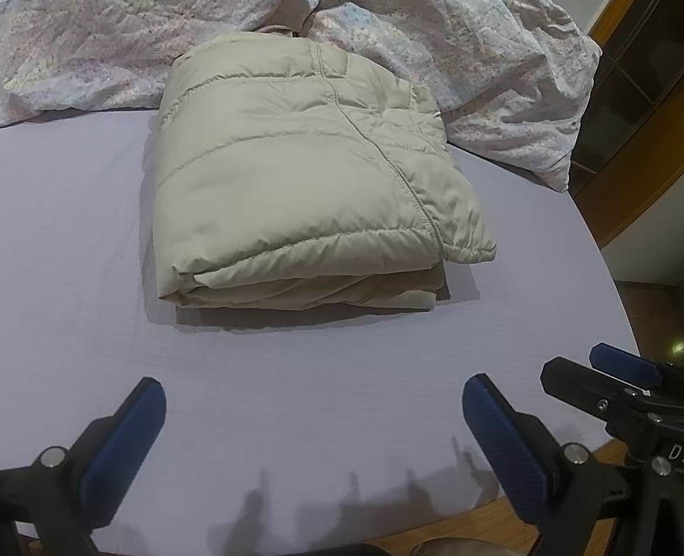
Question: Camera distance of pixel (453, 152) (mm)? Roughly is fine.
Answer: 569 millimetres.

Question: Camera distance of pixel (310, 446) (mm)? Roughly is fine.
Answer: 266 millimetres.

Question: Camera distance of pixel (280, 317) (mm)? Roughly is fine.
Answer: 315 millimetres.

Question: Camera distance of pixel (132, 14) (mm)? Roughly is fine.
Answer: 303 millimetres.

